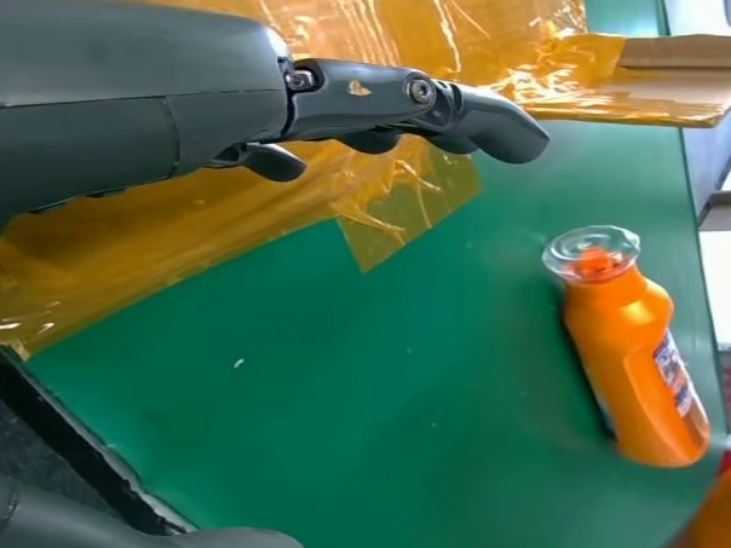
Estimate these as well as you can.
Q1. Point (617,293) is how far from the camera, in millimetres? Tell me briefly.
A1. Point (617,293) lies at roughly 257 millimeters from the camera.

Q2. Point (133,321) is how far from the camera, in millimetres? Tell me briefly.
A2. Point (133,321) lies at roughly 125 millimeters from the camera.

Q3. Point (679,454) is how far from the camera, in millimetres? Tell me briefly.
A3. Point (679,454) lies at roughly 291 millimeters from the camera.

Q4. Point (620,296) is how far from the camera, in millimetres? Tell me briefly.
A4. Point (620,296) lies at roughly 257 millimeters from the camera.

Q5. Point (197,427) is how far from the camera, in millimetres? Tell me briefly.
A5. Point (197,427) lies at roughly 136 millimeters from the camera.

